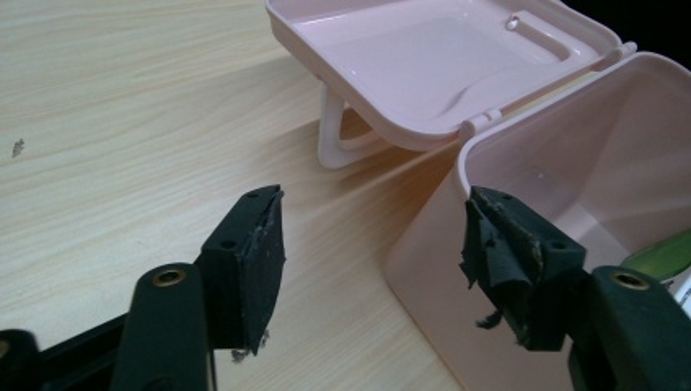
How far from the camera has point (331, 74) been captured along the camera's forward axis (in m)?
0.190

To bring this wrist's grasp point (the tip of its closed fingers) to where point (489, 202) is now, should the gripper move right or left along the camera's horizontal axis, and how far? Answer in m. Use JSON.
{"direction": "right", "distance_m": 0.029}

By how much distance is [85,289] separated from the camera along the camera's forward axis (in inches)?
8.24

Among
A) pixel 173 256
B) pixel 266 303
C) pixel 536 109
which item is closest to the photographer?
pixel 266 303

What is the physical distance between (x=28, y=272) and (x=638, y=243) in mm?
441

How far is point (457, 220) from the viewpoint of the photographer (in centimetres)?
16.1

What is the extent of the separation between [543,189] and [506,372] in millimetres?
201

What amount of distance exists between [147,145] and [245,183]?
0.080 m

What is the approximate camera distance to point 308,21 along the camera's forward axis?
0.245 metres

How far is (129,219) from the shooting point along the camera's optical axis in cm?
23.6

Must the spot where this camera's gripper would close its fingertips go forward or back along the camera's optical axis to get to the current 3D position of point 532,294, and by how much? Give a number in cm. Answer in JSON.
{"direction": "back", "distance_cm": 4.1}

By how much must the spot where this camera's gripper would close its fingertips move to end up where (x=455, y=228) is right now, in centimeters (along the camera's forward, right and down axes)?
(5.1, 4.2, 0.8)

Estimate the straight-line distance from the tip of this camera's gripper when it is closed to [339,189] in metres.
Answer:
0.170

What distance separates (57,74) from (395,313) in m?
0.325

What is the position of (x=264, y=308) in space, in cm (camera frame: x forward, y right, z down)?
(8.1, -1.9, 2.6)

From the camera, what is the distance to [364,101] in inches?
6.87

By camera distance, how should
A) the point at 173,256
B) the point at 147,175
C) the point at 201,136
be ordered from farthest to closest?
1. the point at 201,136
2. the point at 147,175
3. the point at 173,256

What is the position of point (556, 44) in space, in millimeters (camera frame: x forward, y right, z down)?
(266, 160, -115)

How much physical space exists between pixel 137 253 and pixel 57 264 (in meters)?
0.043

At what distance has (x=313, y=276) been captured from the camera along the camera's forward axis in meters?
0.243

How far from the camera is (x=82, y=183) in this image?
0.242 meters

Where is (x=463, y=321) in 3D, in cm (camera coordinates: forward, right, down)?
(19.1, 6.4, 6.8)

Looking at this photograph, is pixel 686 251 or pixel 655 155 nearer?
pixel 686 251

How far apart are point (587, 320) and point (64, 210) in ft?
0.929

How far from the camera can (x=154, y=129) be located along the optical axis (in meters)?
0.276

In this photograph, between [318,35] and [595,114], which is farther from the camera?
[595,114]
